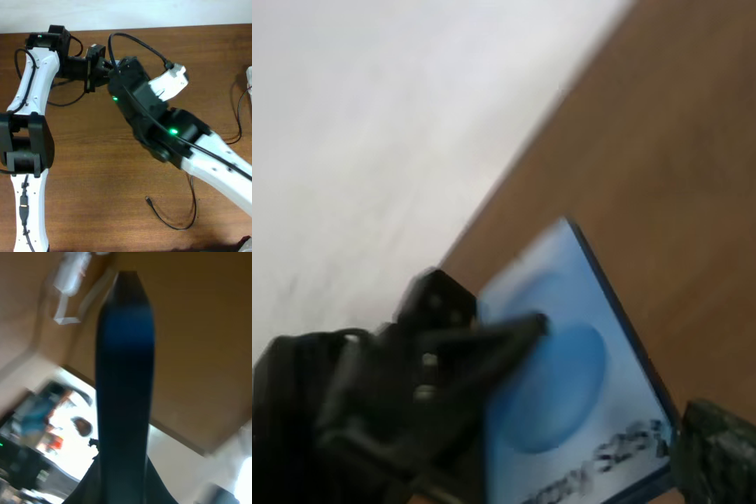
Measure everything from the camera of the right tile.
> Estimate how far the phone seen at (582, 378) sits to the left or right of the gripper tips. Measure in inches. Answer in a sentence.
In the left-right direction, the phone seen at (582, 378) is displaced from the claw by 1.7 inches to the right.
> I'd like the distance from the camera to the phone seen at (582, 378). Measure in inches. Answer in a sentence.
Seen from the camera, the phone seen at (582, 378) lies at a depth of 6.7 inches.
